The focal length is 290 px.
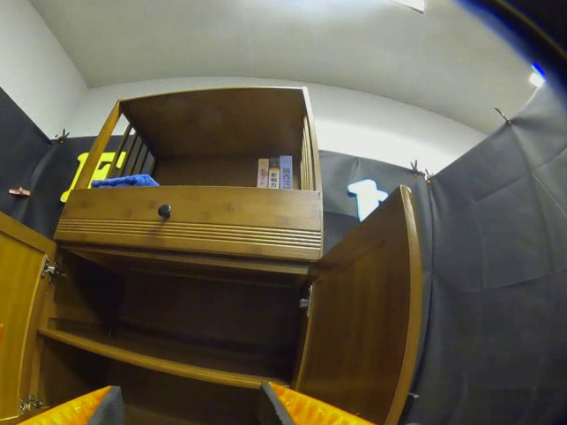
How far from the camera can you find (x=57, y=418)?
0.189 feet

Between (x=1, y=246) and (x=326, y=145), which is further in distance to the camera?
(x=326, y=145)

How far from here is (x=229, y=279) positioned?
0.667 metres

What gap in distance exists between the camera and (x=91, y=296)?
0.595m

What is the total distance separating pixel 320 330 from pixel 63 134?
5.448 ft

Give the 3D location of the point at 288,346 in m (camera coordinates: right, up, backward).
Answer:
(0.038, -0.433, -0.745)

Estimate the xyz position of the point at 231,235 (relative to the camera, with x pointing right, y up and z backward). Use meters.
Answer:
(-0.092, -0.047, -0.494)

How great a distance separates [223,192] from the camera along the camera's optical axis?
21.67 inches

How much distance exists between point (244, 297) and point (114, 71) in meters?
2.671

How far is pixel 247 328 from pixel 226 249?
1.337ft

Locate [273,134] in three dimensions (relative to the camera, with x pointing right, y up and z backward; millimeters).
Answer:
(-19, 313, -983)

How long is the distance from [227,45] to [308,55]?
668 mm

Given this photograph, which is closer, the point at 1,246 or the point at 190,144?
the point at 1,246

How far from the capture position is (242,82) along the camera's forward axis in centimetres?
230.4

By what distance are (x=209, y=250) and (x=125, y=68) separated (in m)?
2.626

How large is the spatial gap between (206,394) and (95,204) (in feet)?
2.218

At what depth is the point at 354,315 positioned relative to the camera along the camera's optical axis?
27.0 centimetres

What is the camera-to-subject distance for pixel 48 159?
107.6 centimetres

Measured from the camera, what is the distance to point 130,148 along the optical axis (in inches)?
35.39

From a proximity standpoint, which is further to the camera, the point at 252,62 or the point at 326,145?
the point at 252,62

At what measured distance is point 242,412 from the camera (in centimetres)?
62.6

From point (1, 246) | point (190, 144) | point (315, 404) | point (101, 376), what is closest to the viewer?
point (315, 404)

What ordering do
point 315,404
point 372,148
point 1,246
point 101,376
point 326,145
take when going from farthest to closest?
point 372,148 → point 326,145 → point 101,376 → point 1,246 → point 315,404
